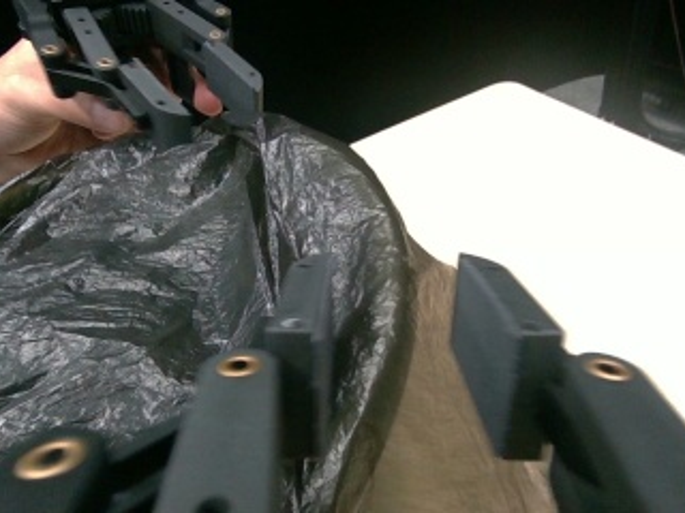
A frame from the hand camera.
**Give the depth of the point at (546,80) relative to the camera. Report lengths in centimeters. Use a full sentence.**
The estimated depth of the point at (546,80) from the camera is 141.7 centimeters.

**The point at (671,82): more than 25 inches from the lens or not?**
Yes

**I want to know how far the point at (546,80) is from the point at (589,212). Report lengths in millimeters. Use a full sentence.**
The straight-line distance between the point at (546,80) and the point at (589,212) is 1223 millimeters.

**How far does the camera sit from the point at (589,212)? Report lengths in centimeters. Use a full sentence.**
Seen from the camera, the point at (589,212) lies at a depth of 38.7 centimeters.

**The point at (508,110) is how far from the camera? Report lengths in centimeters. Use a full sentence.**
Seen from the camera, the point at (508,110) lies at a depth of 54.0 centimeters.

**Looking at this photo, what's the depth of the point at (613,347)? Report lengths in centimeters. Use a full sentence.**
From where the picture was taken, the point at (613,347) is about 29.6 centimeters away.

